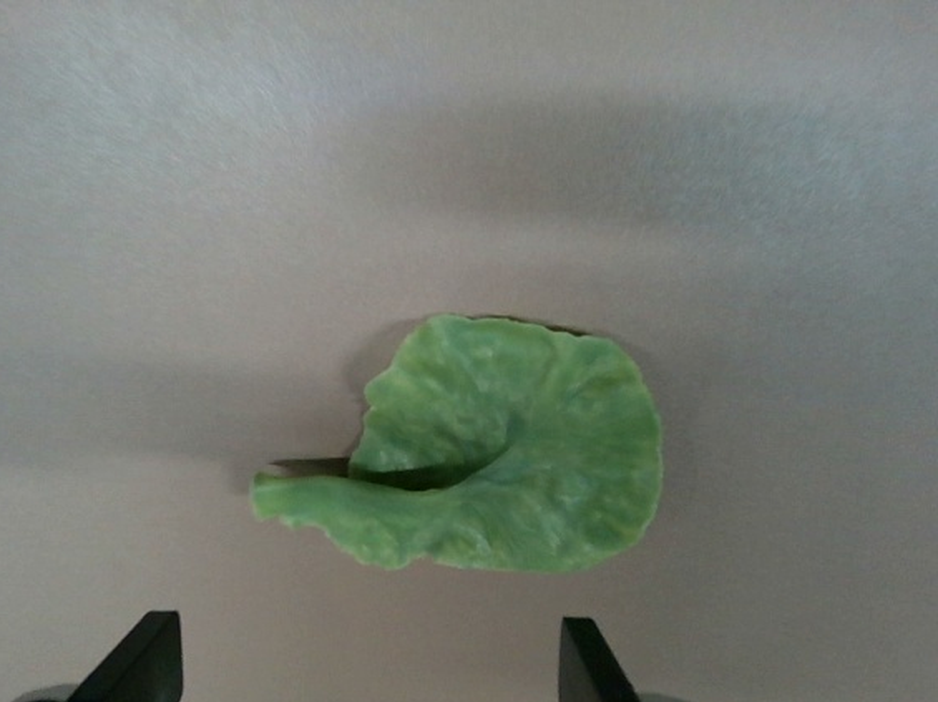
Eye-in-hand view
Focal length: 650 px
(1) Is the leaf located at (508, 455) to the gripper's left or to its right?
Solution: Right
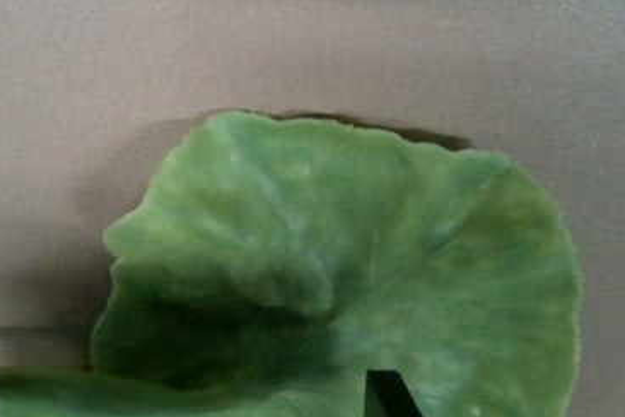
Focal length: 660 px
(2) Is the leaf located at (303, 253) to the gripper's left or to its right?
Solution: Right
